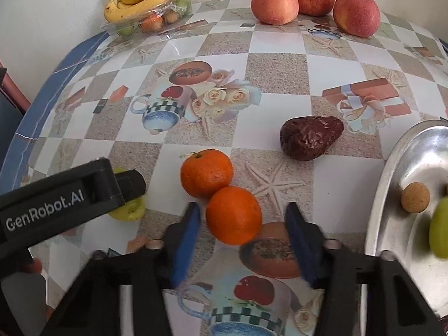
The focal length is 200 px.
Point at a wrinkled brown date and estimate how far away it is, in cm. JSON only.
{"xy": [310, 136], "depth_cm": 12.8}
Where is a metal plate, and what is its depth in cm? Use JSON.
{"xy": [401, 160], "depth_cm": 10.9}
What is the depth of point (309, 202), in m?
0.14
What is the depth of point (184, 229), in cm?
8.9
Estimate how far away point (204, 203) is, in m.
0.14
